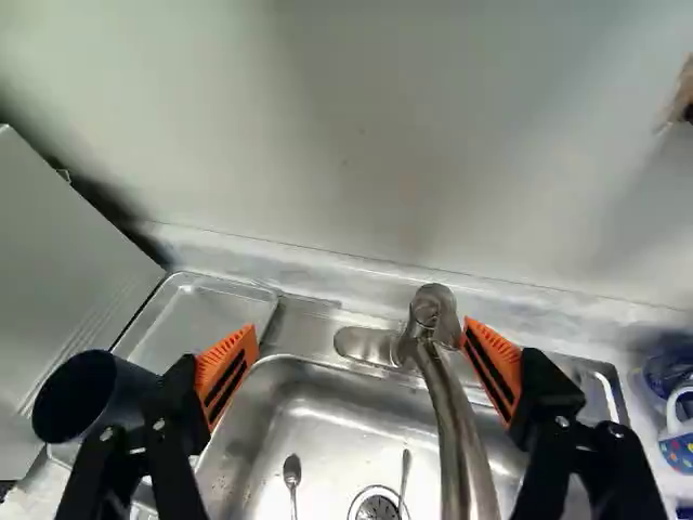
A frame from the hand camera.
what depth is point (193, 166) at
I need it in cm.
about 34.5 cm
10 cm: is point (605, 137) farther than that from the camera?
yep
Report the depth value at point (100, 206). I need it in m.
about 0.483 m
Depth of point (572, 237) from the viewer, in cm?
about 29.7 cm
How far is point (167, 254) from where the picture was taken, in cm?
about 50.8 cm
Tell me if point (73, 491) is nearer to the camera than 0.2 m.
yep
